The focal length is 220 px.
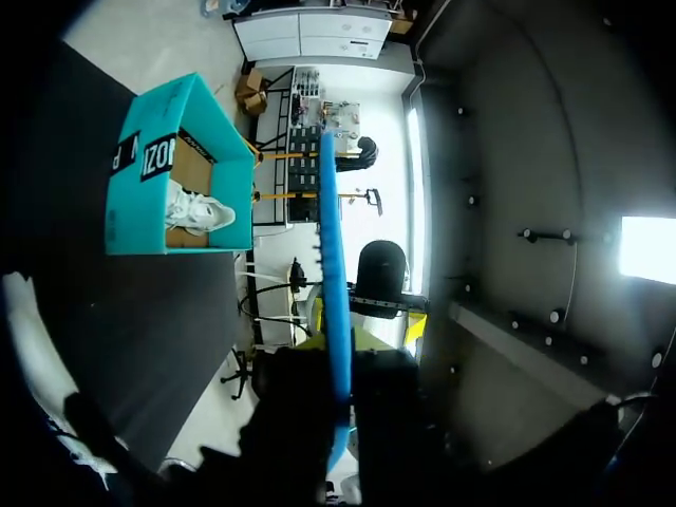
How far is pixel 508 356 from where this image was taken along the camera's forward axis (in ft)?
5.547

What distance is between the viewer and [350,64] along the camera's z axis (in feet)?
7.649

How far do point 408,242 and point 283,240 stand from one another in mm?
1882

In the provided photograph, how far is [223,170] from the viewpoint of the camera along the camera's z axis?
58.7 centimetres

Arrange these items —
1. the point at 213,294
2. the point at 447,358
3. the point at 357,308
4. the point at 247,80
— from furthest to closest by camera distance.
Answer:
the point at 447,358
the point at 247,80
the point at 213,294
the point at 357,308

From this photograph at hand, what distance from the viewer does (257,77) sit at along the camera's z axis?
2066mm

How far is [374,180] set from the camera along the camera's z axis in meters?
3.193

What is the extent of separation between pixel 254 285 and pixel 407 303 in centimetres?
321.4

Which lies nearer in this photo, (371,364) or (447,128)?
(371,364)

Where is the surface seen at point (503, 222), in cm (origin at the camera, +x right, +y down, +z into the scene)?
(208.7, -33.6, 234.2)

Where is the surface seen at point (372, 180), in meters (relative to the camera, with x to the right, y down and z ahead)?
(0.434, -1.012, 3.185)

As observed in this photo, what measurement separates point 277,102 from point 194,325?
3.439 metres

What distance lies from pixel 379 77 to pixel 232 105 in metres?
2.202

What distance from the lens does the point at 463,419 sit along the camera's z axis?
2.545m

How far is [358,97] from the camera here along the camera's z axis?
10.002 ft

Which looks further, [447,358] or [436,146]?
[447,358]

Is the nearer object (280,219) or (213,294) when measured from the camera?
(213,294)

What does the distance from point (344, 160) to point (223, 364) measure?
270.7 centimetres

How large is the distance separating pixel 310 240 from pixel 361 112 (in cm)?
219.5

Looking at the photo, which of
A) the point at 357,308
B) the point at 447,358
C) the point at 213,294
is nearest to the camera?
the point at 357,308

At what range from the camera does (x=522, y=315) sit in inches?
75.57

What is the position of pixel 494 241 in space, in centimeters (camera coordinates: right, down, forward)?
(207.3, -9.3, 253.3)

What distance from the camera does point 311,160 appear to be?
8.738 feet
